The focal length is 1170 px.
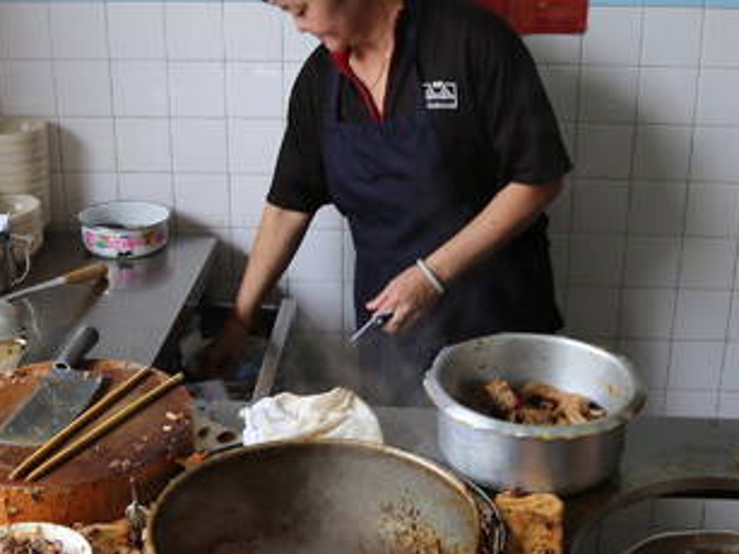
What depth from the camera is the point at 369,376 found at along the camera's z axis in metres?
3.32

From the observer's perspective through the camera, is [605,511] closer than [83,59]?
Yes

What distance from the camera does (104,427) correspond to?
2011 millimetres

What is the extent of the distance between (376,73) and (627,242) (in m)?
1.14

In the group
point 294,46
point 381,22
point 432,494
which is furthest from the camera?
point 294,46

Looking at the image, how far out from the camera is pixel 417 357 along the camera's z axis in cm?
315

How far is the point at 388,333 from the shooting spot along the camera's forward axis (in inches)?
123

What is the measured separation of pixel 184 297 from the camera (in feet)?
10.5

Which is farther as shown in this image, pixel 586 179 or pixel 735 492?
pixel 586 179

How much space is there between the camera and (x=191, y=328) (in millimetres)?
3389

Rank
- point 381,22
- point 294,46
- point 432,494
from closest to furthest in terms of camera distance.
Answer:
1. point 432,494
2. point 381,22
3. point 294,46

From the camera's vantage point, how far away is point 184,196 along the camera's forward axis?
12.0ft

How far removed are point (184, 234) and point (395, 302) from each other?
1.17m

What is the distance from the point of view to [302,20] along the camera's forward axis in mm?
2692

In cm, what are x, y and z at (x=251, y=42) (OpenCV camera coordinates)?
(-35, -70, 347)

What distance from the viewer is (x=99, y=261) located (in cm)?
343

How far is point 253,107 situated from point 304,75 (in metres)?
0.59

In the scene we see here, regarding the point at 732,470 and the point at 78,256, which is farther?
the point at 78,256

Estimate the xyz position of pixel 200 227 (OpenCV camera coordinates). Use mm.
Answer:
(-534, -156, 3701)

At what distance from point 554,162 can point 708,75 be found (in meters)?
0.90

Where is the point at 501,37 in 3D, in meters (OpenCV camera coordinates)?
(0.32, -0.58, 2.82)

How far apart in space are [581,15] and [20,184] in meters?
1.73

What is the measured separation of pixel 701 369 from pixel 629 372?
1894mm
